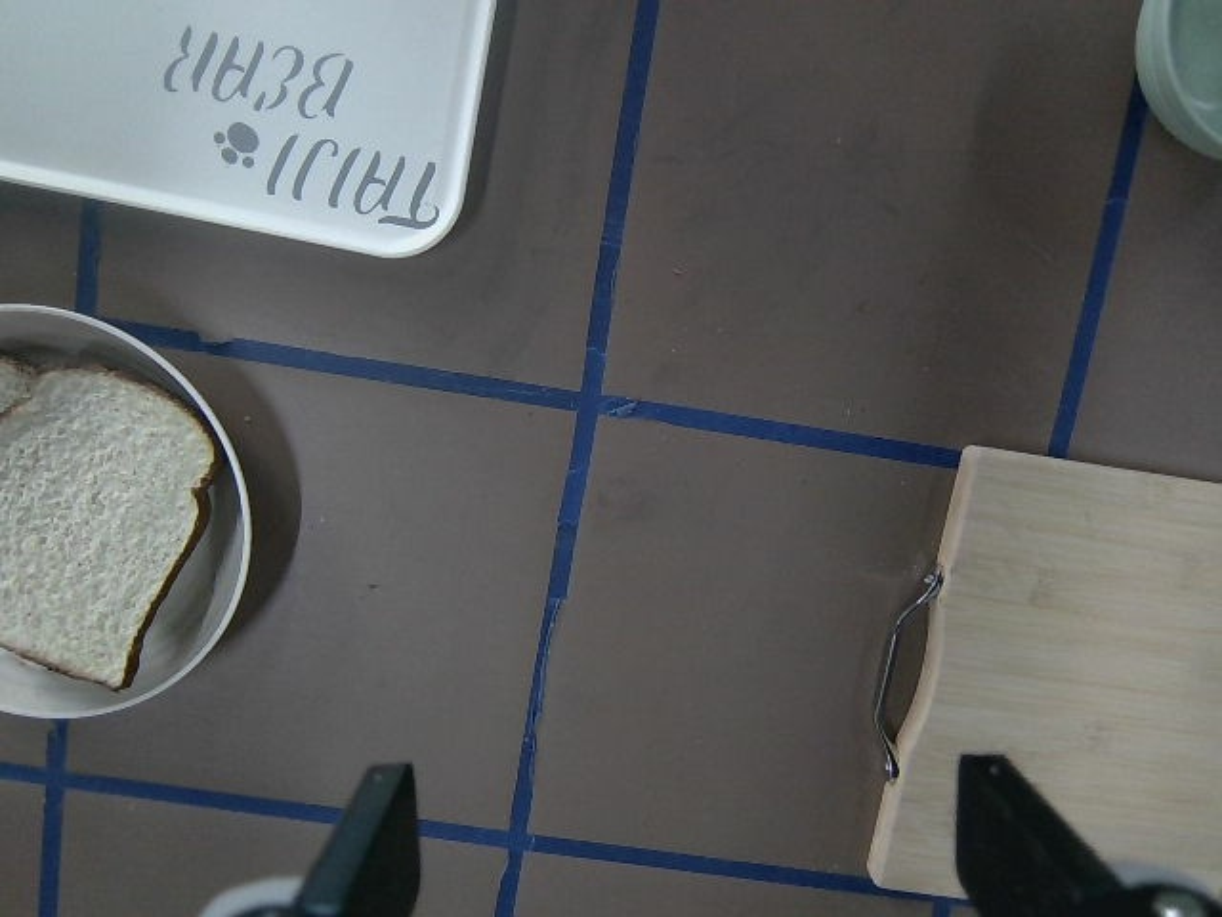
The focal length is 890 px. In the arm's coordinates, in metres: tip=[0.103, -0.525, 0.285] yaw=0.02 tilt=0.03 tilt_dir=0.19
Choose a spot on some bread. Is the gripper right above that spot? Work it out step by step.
Bread: pixel (84, 516)
Going straight down, the gripper lands at: (625, 513)
Gap right in the picture: about -0.248 m
Gap up in the picture: about 0.010 m
Picture right, in the arm's axes = (cos(yaw), sin(yaw)) = (cos(0.02), sin(0.02)) = (1.000, 0.020)
Picture up, in the arm's axes = (-sin(yaw), cos(yaw)) = (-0.020, 1.000)
Move = gap right * picture right + gap up * picture up = -0.248 * (1.000, 0.020) + 0.010 * (-0.020, 1.000) = (-0.248, 0.005) m
Target = tip + move = (0.103, -0.525) + (-0.248, 0.005) = (-0.145, -0.520) m
Distance to move = sqrt((-0.248)^2 + 0.005^2) = 0.248 m
Lined up (within 0.02 m)? 0.248 >= 0.02, so no
